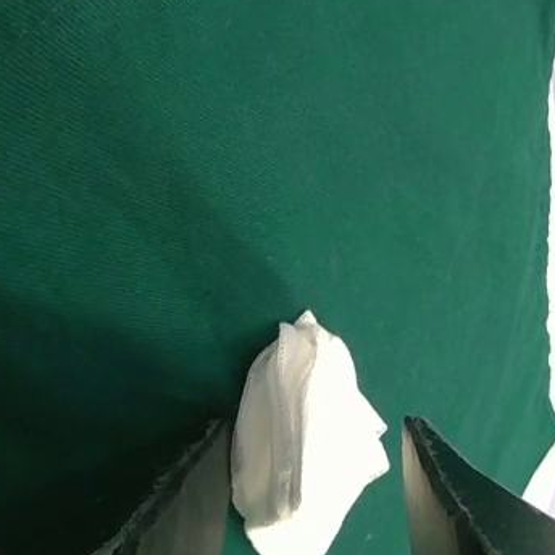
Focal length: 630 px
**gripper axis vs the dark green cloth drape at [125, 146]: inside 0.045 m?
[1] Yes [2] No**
2

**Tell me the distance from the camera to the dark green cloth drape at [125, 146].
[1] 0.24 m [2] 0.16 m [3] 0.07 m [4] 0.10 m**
4

